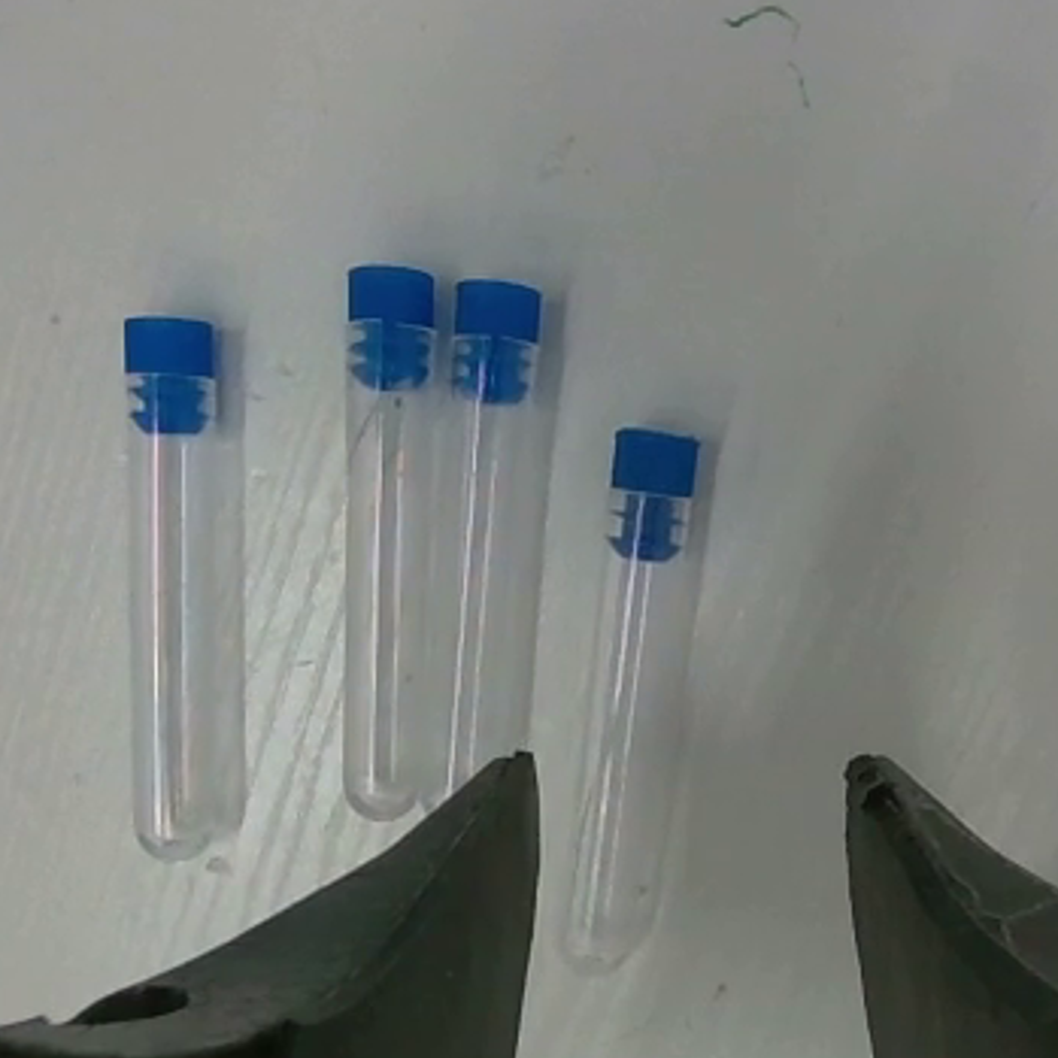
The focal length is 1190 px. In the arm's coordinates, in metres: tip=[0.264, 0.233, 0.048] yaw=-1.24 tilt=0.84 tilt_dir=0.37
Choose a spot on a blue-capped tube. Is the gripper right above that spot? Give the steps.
Blue-capped tube: at (635, 735)
Going straight down, the gripper lands at: (705, 740)
Error right in the picture ≈ -0.011 m
Error up in the picture ≈ 0.002 m
Picture right, in the arm's axes = (cos(yaw), sin(yaw)) = (cos(-1.24), sin(-1.24)) = (0.325, -0.946)
Picture up, in the arm's axes = (-sin(yaw), cos(yaw)) = (0.946, 0.325)
Move = error right * picture right + error up * picture up = -0.011 * (0.325, -0.946) + 0.002 * (0.946, 0.325) = (-0.002, 0.011) m
New position = tip + move = (0.264, 0.233) + (-0.002, 0.011) = (0.262, 0.244) m
Length of the move = sqrt((-0.002)^2 + 0.011^2) = 0.011 m
Lined up (within 0.02 m)? 0.011 < 0.02, so yes
